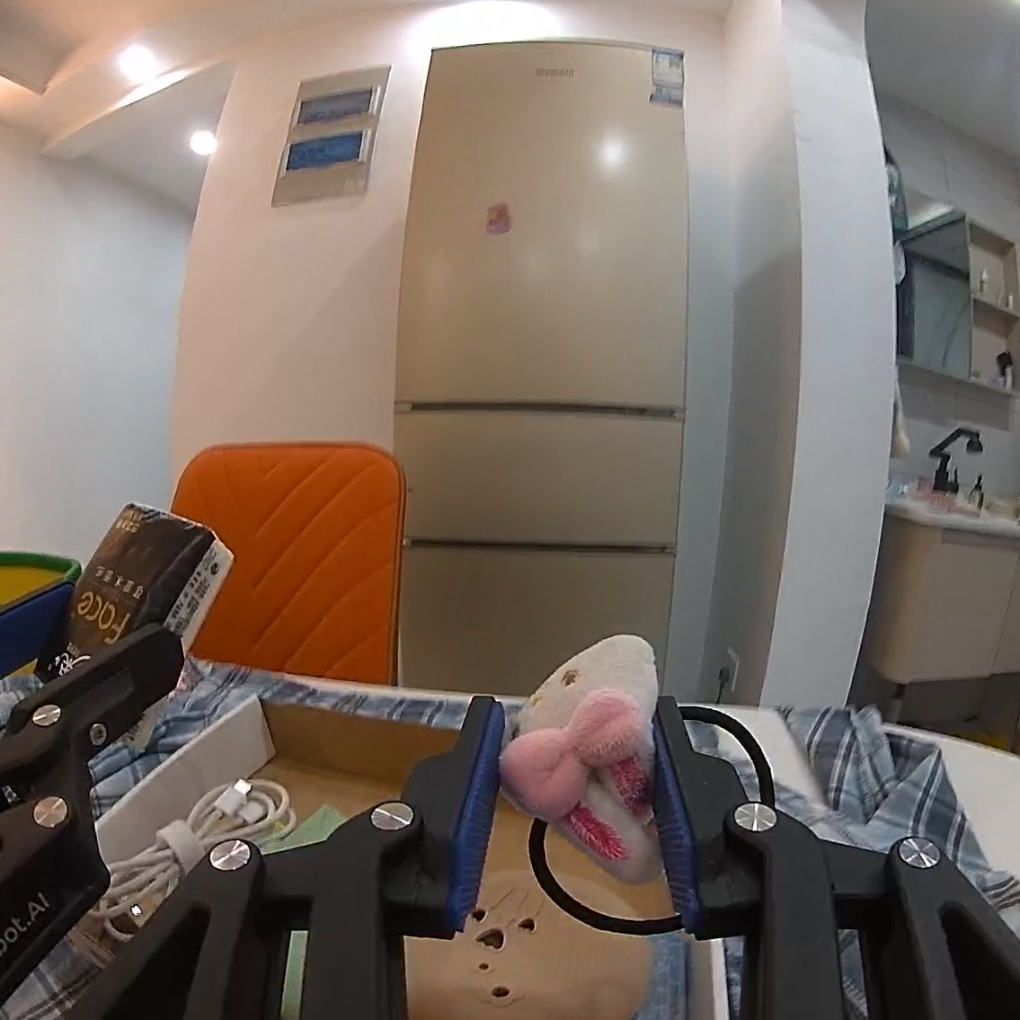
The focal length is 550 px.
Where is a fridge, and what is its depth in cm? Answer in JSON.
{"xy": [545, 240], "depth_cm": 85.0}
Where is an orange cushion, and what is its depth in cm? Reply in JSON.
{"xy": [311, 519], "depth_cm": 48.0}
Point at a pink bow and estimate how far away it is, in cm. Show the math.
Position in the image: (545, 767)
Endpoints: (500, 765), (646, 745)
Size in the image = sqrt((646 - 500)^2 + (765 - 745)^2) = 147 px
Real size ≈ 2.8 cm
Depth = focal length * real size / size in the image = 550 * 2.8 / 147 = 10.5 cm
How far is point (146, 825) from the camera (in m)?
0.171
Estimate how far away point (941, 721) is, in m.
1.672
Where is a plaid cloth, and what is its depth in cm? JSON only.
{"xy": [885, 784], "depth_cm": 26.0}
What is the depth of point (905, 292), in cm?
131.7
